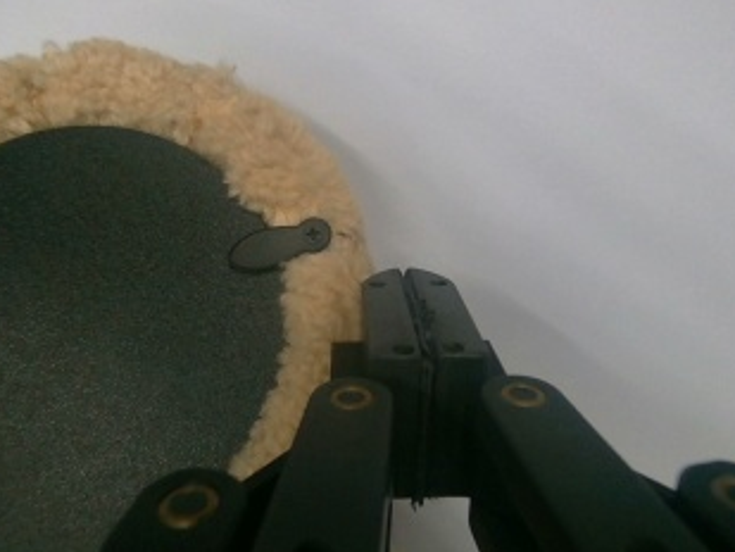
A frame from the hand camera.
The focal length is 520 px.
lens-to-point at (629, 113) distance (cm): 14.9
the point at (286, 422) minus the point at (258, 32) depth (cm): -3.3
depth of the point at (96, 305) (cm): 13.4
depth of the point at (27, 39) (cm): 13.8
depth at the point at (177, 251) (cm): 14.0
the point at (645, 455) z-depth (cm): 13.2
